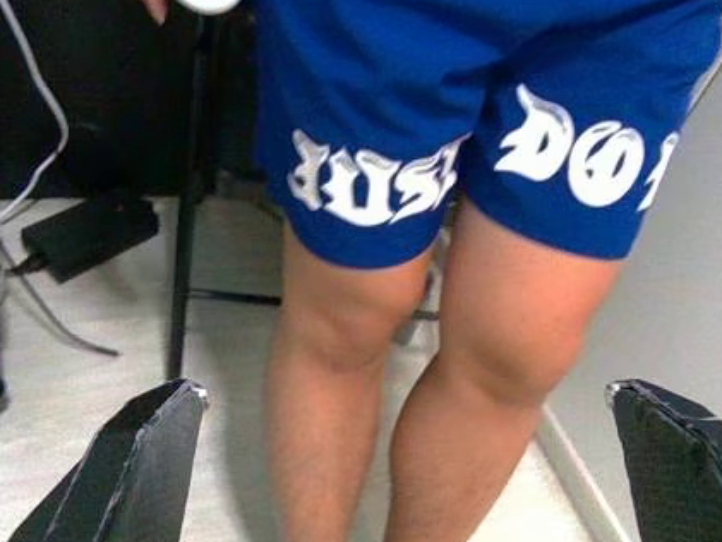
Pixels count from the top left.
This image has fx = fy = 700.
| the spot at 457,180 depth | 0.505 metres |
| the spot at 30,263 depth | 1.036 metres |
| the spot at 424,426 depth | 0.607 metres |
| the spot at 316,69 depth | 0.417 metres |
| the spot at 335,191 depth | 0.459 metres |
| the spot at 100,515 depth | 0.076 metres |
